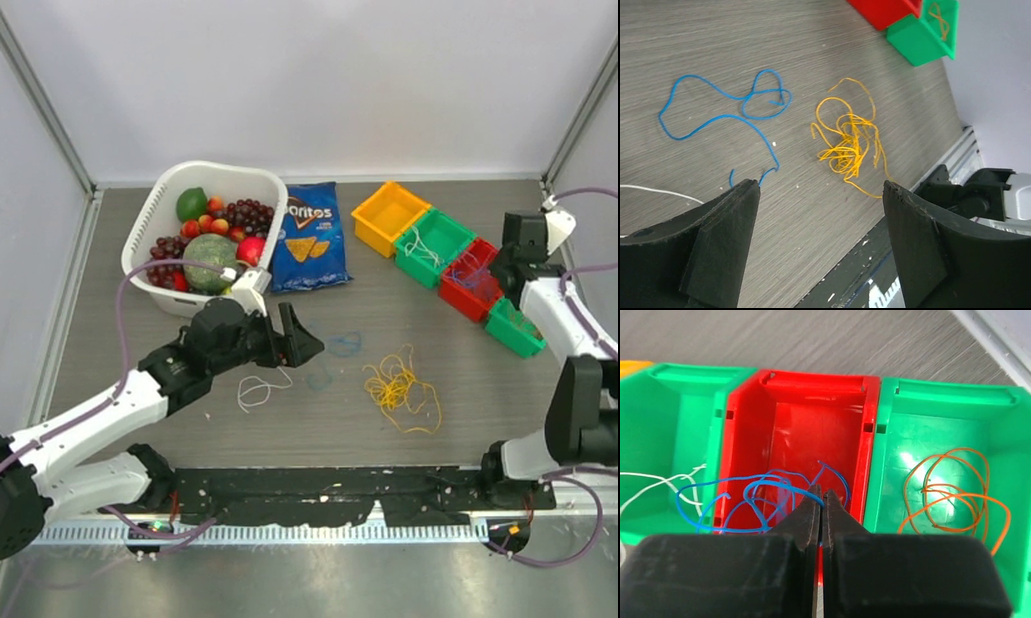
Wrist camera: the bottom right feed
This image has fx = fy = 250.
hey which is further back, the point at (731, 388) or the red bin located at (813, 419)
red bin located at (813, 419)
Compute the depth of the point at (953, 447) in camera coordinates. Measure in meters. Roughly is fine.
0.25
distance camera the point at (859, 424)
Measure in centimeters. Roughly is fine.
26
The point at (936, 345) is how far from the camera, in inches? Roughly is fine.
10
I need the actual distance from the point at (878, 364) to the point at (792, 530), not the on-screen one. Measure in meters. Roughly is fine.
0.23
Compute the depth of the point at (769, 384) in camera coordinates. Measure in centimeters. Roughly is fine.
24
